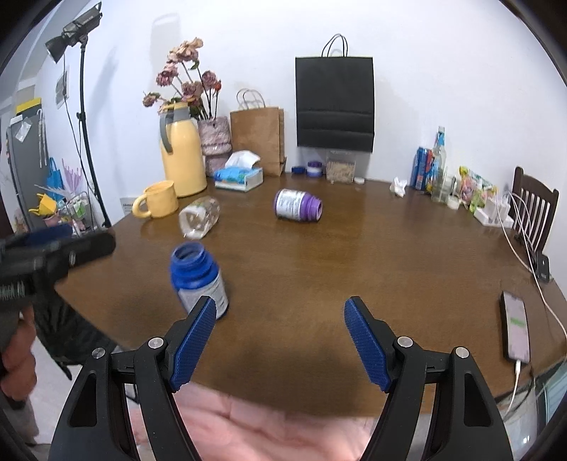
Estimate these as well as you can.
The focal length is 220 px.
the mug located at <158, 199> distance from viewpoint ... 51.3 cm
the table located at <408, 255> distance from viewpoint ... 37.1 cm
the point at <115, 218> distance from viewpoint ... 129.0 cm
